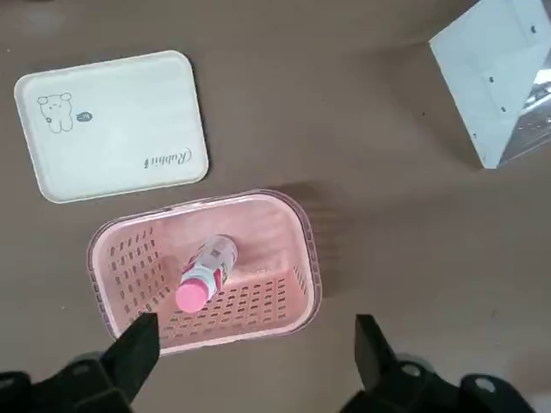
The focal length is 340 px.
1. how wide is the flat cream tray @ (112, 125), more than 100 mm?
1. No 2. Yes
2. Yes
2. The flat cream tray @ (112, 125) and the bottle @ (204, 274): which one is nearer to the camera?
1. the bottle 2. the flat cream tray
1. the bottle
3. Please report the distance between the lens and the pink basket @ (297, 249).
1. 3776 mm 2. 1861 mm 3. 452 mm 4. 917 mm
3. 452 mm
